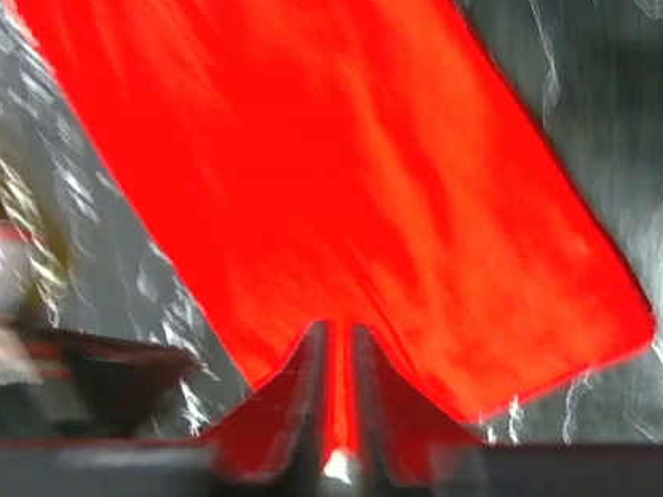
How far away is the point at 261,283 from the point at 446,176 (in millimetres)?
135

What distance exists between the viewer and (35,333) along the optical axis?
0.289m

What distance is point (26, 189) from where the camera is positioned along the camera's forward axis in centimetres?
46.7

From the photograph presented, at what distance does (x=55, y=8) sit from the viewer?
390 mm

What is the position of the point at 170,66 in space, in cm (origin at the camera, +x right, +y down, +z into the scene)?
(-9.2, -10.4, 35.8)

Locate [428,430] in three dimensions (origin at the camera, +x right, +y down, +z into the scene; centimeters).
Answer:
(1.3, 2.4, 8.3)

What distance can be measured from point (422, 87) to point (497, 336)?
0.127 m

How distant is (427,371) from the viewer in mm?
334

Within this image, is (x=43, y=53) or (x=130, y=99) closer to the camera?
(x=130, y=99)

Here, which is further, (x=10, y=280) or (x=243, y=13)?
(x=243, y=13)

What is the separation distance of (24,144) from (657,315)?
42.0 centimetres

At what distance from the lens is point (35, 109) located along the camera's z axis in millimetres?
435

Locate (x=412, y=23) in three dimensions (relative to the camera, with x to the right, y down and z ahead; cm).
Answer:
(3.7, -10.2, 28.4)

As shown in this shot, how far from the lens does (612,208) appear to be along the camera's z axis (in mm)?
268

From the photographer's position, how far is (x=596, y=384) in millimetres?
295

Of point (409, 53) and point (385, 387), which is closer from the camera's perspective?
point (385, 387)

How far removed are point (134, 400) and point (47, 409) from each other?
56 millimetres

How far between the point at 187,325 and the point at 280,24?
210 millimetres

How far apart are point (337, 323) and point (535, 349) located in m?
0.109

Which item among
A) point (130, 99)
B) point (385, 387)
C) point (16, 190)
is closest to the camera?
point (385, 387)

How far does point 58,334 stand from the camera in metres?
0.297

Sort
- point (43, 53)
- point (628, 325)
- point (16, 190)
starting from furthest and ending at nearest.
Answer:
point (16, 190), point (43, 53), point (628, 325)

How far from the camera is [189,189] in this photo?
38.1cm
